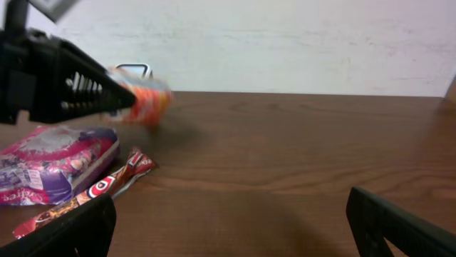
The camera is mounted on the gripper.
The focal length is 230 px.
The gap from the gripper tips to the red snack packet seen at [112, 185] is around 24.8 cm.
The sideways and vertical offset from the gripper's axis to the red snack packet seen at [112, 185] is 14.5 cm to the left and 11.7 cm down.
